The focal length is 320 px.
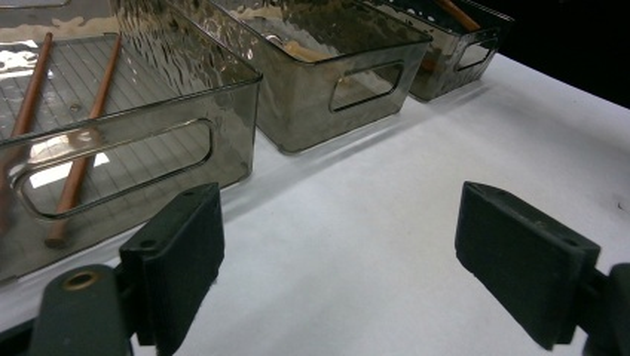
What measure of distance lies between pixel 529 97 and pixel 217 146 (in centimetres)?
42.6

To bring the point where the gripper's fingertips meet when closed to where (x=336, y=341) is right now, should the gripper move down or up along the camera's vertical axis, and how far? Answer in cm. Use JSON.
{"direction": "down", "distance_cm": 7.3}

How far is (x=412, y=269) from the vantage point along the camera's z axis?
19.7cm

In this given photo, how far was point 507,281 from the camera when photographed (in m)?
0.081

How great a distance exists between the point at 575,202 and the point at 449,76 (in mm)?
173

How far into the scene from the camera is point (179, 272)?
0.068 metres

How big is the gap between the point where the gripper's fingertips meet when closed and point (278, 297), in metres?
0.084

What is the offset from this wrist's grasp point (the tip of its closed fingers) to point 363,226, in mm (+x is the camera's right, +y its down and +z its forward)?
(23, 24, 101)

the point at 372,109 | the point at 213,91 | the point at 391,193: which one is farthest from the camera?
the point at 372,109

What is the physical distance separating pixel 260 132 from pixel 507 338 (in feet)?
0.709

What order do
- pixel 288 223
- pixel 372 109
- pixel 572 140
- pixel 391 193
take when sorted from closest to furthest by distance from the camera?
pixel 288 223 → pixel 391 193 → pixel 372 109 → pixel 572 140

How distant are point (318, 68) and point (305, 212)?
0.094 m

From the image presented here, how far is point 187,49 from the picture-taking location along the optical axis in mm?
235

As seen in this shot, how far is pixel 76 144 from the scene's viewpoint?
130mm

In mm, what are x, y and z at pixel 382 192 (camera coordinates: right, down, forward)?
(51, 10, 242)

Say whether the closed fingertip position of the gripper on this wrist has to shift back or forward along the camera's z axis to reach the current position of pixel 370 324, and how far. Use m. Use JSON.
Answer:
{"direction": "forward", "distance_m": 0.054}

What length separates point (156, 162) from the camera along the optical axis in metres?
0.220

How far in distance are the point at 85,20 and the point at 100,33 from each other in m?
0.016

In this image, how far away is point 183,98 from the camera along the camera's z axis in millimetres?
151

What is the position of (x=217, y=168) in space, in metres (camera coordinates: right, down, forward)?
(-0.060, -0.006, 0.198)

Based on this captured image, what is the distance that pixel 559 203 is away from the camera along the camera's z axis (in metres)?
0.272

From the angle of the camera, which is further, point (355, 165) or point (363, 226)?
point (355, 165)

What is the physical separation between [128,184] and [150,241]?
159 millimetres

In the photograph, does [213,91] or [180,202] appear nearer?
[180,202]

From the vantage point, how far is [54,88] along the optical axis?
259 millimetres

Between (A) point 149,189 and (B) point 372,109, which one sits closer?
(A) point 149,189

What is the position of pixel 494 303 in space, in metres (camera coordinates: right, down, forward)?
(0.106, 0.074, 0.190)
